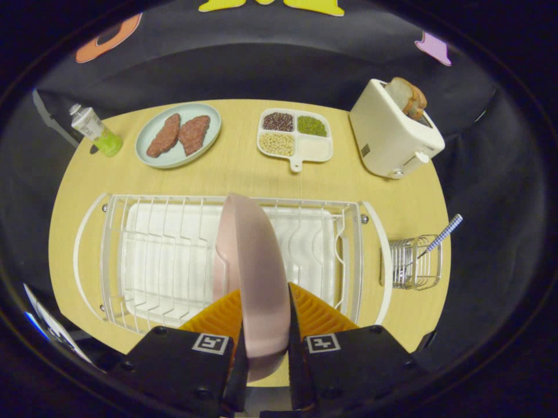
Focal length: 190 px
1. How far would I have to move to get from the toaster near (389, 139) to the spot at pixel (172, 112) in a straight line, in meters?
0.498 meters
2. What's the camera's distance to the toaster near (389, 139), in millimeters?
276 millimeters
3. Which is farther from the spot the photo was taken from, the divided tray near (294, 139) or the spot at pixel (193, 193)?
The divided tray near (294, 139)
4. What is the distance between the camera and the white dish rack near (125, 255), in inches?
9.9 inches
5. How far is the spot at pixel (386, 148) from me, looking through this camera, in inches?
11.7 inches
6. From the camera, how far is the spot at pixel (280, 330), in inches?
2.9 inches
